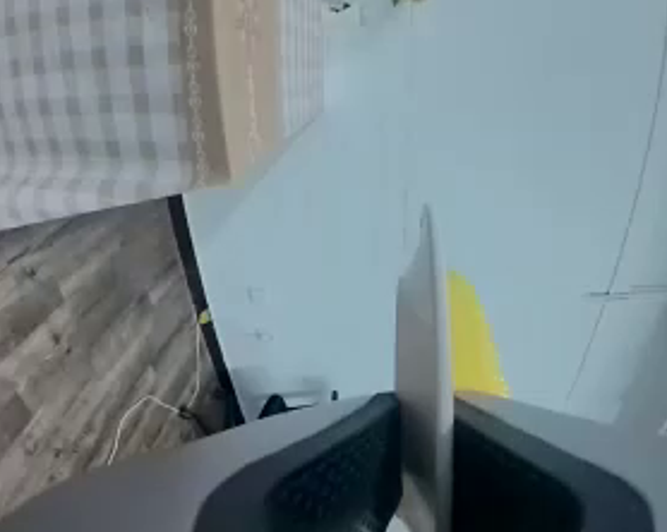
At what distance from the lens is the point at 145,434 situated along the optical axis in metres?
1.476

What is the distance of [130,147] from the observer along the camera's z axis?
55.5cm

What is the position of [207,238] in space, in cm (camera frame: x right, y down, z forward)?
(-59.3, -12.2, 169.9)

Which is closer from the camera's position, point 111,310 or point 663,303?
point 111,310

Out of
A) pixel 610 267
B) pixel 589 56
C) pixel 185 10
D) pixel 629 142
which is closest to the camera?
pixel 185 10

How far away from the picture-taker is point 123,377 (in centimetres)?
137.5

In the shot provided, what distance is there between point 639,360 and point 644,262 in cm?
80.3

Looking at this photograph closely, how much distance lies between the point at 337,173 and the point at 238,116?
3.016 ft

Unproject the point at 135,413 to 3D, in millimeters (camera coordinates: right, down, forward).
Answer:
(-827, 616, 1430)

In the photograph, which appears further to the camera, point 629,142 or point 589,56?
point 629,142

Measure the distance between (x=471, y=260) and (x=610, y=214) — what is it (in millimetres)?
710

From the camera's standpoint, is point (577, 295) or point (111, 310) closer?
point (111, 310)

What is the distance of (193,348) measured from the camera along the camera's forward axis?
1.919 metres

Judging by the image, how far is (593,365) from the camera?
1845mm

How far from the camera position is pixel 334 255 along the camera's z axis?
1.657 meters

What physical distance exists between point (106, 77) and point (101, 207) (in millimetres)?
215

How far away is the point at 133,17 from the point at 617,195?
1.817m

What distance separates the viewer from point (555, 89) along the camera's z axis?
114.3 cm

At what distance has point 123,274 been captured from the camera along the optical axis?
4.500 feet

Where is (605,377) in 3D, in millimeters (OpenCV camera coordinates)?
(1698, 775, 1895)

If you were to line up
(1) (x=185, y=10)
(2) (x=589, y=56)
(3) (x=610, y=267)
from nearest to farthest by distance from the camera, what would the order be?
(1) (x=185, y=10) → (2) (x=589, y=56) → (3) (x=610, y=267)

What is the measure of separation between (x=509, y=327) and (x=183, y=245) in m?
1.693

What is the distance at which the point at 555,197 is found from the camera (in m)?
1.367
